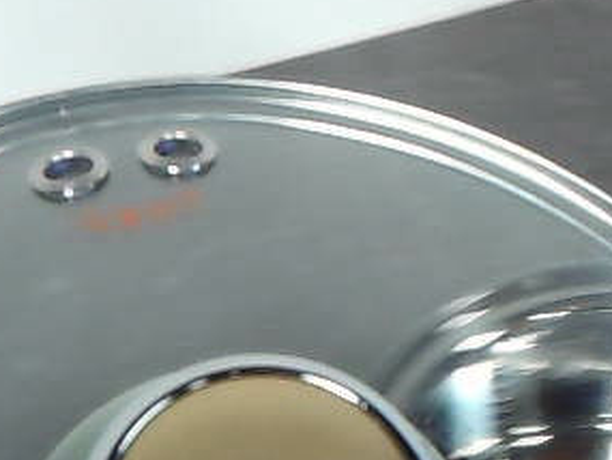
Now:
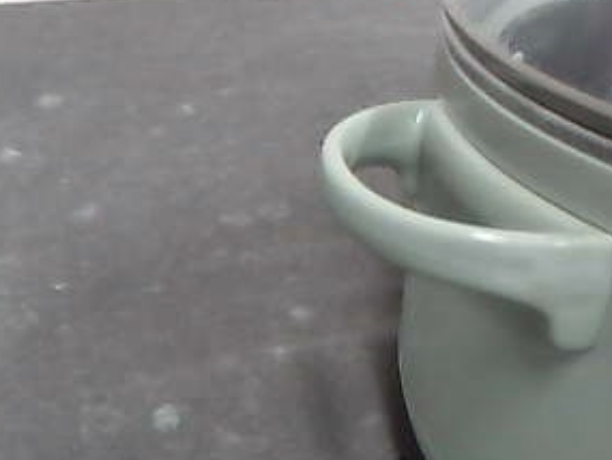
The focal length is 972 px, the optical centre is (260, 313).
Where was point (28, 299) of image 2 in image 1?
out of view
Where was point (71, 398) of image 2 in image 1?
out of view
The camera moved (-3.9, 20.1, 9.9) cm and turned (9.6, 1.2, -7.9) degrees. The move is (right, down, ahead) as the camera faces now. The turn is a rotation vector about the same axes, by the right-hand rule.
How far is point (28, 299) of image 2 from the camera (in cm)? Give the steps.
Same point in image 1: out of view, so can't triangulate
Estimated depth ≈ 38.9 cm
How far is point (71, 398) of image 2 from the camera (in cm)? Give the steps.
Same point in image 1: out of view, so can't triangulate
Estimated depth ≈ 33.6 cm
